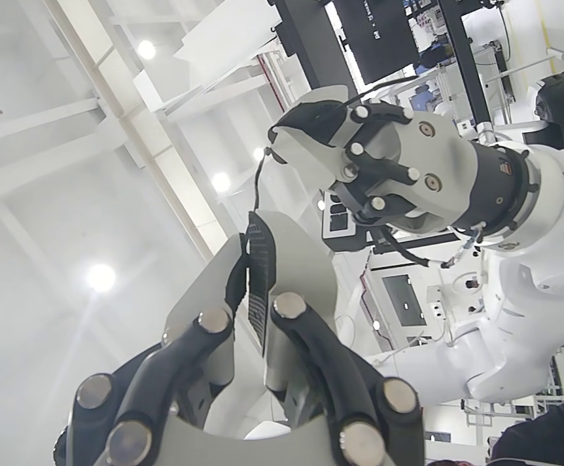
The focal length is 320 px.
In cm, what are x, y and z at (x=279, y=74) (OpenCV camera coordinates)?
(-5.8, -207.5, 406.1)

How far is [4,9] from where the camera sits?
2324 millimetres

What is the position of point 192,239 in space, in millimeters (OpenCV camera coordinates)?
(-950, 91, 3216)

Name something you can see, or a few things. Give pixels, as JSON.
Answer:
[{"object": "strap", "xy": [256, 177]}]

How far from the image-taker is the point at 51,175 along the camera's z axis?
99.59 inches

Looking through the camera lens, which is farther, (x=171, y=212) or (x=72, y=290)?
(x=171, y=212)

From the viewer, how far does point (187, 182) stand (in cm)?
307.8

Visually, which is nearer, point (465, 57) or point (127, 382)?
point (127, 382)

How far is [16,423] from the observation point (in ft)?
7.121

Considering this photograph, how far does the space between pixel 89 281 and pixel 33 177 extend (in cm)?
100.6

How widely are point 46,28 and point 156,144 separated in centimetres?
149.0

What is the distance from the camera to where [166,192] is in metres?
3.097

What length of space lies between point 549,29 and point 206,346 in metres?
2.981

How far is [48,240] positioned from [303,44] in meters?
2.711

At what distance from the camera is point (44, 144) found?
255.2 cm

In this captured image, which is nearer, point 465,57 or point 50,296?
point 465,57

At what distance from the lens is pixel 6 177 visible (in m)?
2.305

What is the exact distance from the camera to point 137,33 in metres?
3.074
